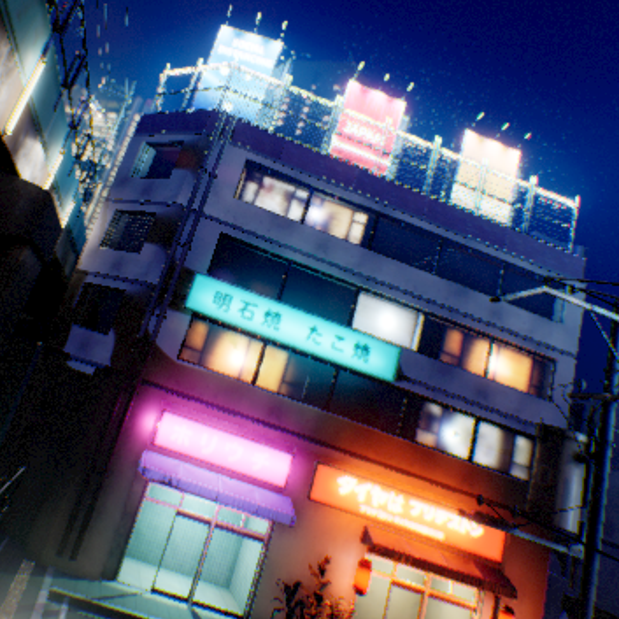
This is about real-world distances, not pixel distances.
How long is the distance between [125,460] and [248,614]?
240 inches

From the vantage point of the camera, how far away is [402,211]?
21913mm

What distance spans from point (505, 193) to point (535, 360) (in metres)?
7.33

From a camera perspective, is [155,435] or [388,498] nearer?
[155,435]

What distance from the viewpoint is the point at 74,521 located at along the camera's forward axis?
54.5ft

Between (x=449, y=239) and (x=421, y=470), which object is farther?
(x=449, y=239)

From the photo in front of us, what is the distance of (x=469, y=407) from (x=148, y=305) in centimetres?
1198

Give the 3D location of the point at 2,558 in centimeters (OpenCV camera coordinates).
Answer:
(-862, 687, 1564)

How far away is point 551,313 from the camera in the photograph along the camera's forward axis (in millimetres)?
24331

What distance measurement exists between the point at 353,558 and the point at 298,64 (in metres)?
70.4

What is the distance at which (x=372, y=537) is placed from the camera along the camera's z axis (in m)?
19.6

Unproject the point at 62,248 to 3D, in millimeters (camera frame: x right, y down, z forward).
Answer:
(-10365, -2582, 22111)

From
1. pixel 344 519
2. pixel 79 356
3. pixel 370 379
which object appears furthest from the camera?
pixel 370 379

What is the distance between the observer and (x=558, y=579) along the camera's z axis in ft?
93.2

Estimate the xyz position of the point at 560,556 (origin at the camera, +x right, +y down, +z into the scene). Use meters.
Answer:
(10.90, 10.75, 29.02)

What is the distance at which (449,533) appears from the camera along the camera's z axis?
69.2ft

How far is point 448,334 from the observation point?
22.6 m

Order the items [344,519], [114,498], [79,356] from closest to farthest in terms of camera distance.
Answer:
[114,498], [79,356], [344,519]

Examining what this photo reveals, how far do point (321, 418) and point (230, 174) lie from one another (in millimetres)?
9062

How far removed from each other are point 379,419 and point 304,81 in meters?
65.4

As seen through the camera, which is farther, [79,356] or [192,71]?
[192,71]

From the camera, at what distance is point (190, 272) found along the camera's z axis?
62.0 ft

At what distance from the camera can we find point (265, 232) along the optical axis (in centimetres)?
1997
